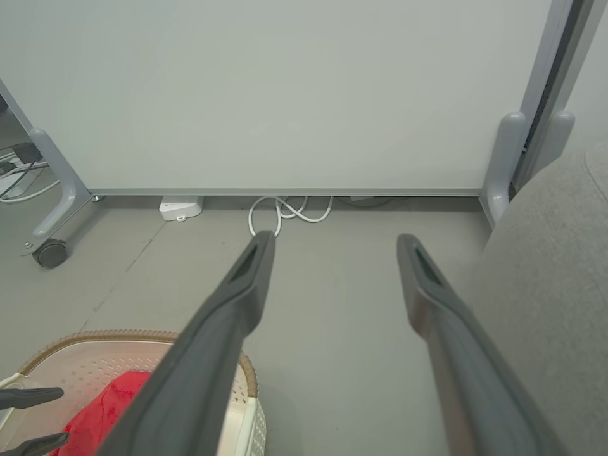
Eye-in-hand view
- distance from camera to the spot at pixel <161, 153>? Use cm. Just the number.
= 67.1
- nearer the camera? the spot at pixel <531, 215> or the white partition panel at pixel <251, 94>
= spot at pixel <531, 215>
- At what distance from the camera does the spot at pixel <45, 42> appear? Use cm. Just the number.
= 54.5
